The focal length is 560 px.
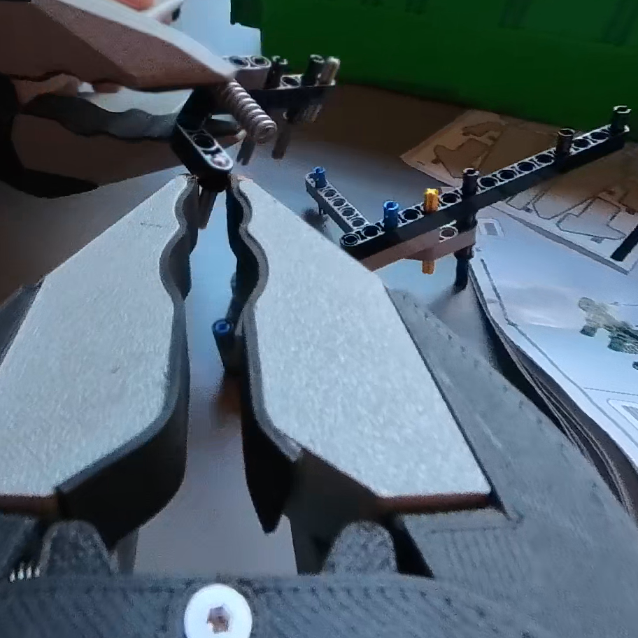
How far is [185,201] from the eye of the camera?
116 millimetres

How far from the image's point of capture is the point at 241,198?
120 millimetres

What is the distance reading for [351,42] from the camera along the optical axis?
1.023 feet

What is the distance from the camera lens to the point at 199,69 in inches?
5.44

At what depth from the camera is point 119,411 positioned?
7.3cm

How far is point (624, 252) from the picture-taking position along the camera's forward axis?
0.882 ft

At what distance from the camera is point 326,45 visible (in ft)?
1.04

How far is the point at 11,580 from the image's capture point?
57 mm

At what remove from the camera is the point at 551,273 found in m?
0.26
